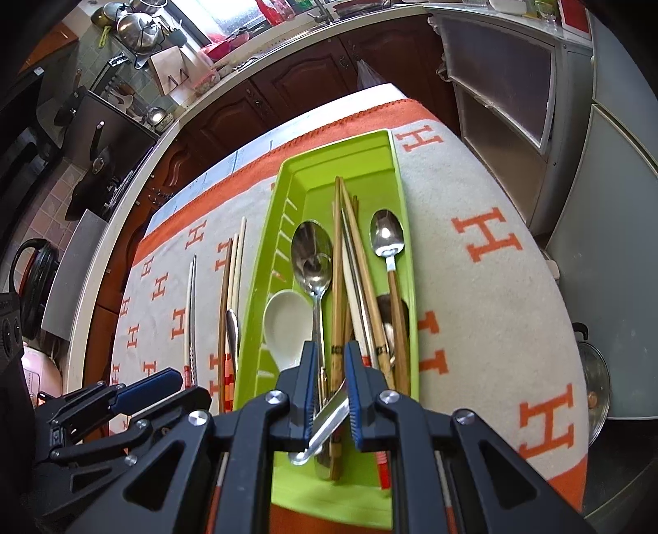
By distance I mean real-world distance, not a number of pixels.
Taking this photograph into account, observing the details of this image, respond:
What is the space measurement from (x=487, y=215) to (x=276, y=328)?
7.61 inches

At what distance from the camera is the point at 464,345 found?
14.5cm

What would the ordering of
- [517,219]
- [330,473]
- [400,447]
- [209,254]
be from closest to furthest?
[400,447]
[330,473]
[517,219]
[209,254]

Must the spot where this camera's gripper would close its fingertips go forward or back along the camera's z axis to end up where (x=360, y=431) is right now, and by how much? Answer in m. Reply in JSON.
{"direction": "back", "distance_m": 0.060}

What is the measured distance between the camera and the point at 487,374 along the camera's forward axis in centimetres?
13.1

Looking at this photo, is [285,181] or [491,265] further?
[285,181]

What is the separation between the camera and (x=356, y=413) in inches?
2.93

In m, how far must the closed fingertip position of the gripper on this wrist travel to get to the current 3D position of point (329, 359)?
0.050

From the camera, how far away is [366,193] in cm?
23.5

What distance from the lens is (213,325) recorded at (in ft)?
0.832

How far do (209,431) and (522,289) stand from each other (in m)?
0.195

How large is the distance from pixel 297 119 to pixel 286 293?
384mm

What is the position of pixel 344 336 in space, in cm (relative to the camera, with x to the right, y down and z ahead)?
(1.0, 3.7, 17.2)

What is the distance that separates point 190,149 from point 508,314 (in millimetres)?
1137

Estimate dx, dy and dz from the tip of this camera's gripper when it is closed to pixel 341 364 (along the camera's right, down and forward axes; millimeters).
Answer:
(6, 17, 32)

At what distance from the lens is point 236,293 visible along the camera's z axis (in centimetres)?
25.1

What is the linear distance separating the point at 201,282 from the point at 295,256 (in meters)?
0.161

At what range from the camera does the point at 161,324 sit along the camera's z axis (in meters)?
0.305

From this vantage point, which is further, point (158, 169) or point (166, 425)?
point (158, 169)

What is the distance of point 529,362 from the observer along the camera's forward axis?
119 millimetres

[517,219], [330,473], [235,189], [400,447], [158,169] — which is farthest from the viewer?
[158,169]

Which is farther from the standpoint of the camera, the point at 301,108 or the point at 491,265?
the point at 301,108

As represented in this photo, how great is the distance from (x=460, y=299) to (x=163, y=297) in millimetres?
391

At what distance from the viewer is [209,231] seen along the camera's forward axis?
1.115 ft

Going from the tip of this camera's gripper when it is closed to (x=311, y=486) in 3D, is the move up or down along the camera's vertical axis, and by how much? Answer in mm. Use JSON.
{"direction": "down", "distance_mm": 107}

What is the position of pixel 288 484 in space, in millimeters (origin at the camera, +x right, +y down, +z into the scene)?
(-29, 140, 132)

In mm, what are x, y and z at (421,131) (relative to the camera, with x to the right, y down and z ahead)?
(109, -180, 245)
